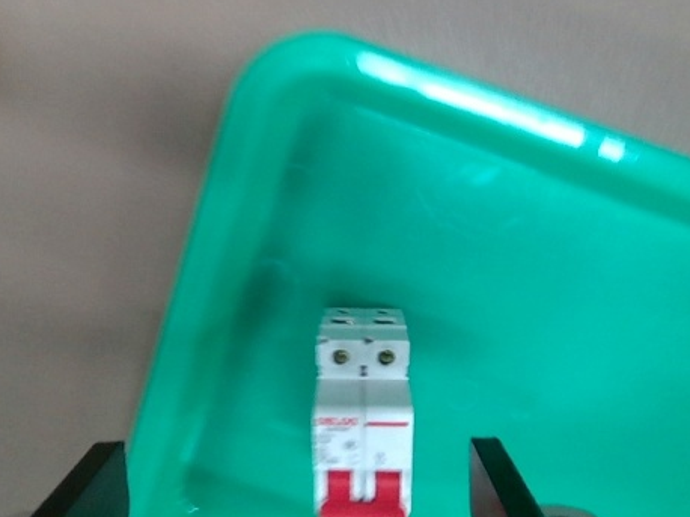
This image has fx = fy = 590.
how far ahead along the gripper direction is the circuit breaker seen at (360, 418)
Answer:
Approximately 4.4 cm.
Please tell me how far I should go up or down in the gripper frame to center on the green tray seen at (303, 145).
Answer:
Move the gripper 8.9 cm up.
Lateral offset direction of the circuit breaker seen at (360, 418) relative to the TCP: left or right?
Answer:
Looks like right.
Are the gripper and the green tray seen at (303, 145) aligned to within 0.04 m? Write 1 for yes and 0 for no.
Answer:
0
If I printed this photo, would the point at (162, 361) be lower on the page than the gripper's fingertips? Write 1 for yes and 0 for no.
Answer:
0.
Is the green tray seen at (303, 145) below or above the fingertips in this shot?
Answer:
In the shot, the green tray seen at (303, 145) is above the fingertips.
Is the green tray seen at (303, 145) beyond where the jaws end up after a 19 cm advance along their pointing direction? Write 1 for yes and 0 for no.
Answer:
0
